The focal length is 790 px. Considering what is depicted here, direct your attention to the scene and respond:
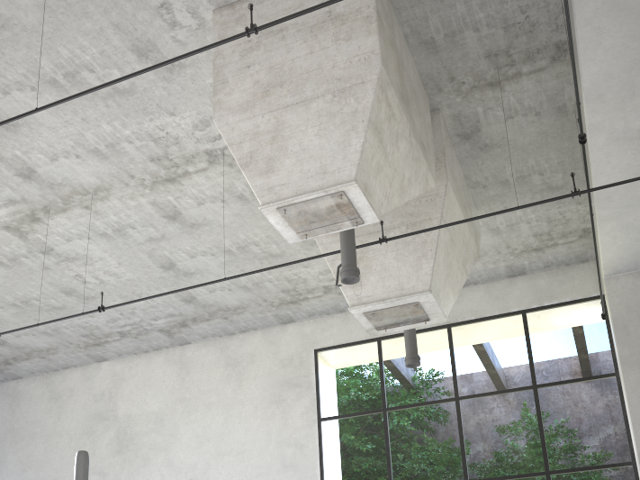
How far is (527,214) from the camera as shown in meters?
14.2

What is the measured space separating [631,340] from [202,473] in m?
9.11

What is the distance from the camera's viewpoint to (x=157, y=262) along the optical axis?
15.0m

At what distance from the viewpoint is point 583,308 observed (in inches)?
1196

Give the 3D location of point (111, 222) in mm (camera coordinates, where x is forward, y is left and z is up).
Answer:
(13659, 3585, 292)

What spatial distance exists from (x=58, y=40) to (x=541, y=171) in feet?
24.5

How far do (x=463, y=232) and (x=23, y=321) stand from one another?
1003cm

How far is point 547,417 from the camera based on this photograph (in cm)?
3057

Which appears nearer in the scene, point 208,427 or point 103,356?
point 208,427

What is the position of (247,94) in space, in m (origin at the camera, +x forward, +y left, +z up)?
(9.02, 0.81, 1.56)

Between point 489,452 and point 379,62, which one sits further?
point 489,452

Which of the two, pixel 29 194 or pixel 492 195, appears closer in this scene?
pixel 29 194

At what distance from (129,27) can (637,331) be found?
983cm

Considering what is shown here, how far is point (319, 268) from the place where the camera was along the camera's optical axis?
51.0 ft

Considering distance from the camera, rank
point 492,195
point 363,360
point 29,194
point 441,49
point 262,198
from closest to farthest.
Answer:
point 262,198
point 441,49
point 29,194
point 492,195
point 363,360

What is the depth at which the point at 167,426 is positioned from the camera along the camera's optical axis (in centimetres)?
1763

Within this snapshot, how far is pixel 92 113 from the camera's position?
11.2 meters

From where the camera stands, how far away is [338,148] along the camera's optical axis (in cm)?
822

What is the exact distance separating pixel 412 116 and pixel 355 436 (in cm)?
2225

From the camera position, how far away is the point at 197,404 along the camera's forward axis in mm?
17600

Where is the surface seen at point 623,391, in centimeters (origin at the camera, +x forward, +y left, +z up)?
(1434, -548, -273)

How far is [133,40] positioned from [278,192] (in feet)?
10.7

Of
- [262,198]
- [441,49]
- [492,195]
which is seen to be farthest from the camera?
[492,195]
